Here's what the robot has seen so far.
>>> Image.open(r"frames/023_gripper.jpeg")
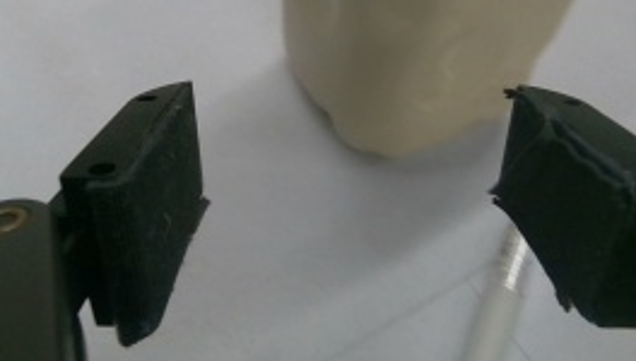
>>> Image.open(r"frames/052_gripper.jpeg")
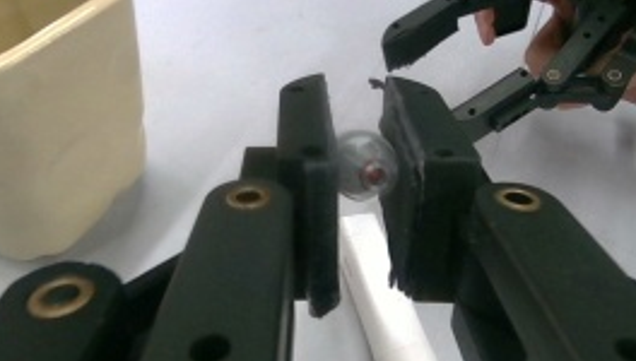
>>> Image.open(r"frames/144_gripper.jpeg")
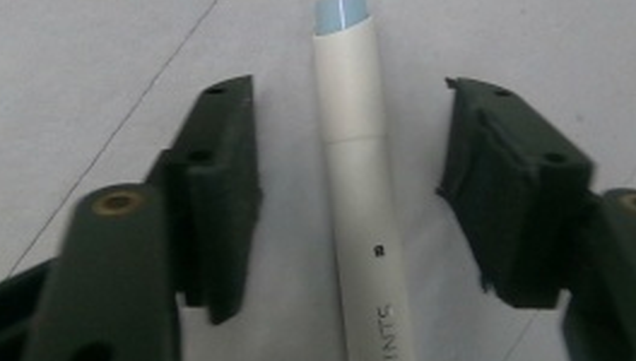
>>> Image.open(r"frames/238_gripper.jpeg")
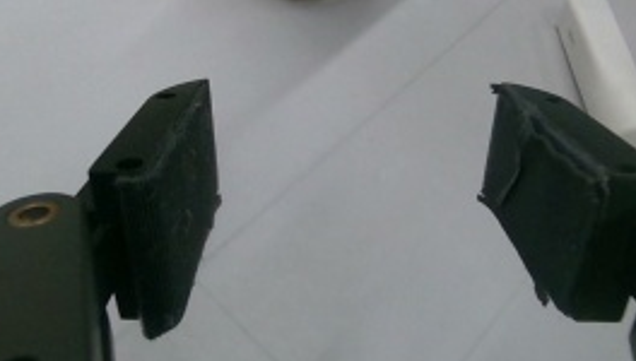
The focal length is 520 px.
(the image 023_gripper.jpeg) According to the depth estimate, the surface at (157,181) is 9cm from the camera.
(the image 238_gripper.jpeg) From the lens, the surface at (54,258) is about 7cm away.
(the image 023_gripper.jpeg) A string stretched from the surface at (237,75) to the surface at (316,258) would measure 9cm.
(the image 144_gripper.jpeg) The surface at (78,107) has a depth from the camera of 11cm.
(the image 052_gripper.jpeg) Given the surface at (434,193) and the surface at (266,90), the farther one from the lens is the surface at (266,90).
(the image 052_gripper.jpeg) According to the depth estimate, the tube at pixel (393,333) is 21cm from the camera.
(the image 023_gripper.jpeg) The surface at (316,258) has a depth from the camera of 18cm.
